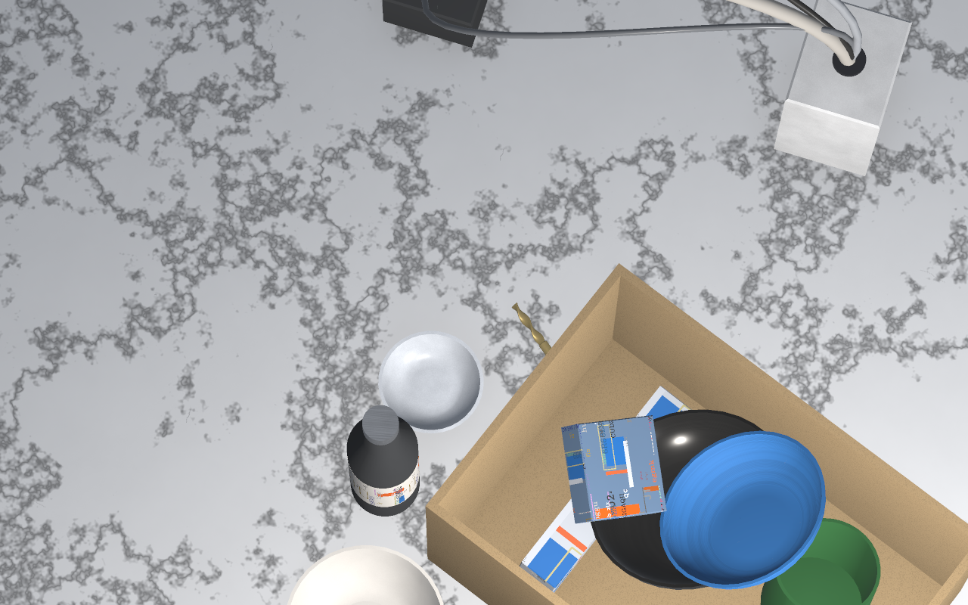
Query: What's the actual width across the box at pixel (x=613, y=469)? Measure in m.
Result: Best guess: 0.08 m.
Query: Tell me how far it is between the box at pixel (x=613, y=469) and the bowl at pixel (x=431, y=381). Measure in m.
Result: The distance is about 0.28 m.
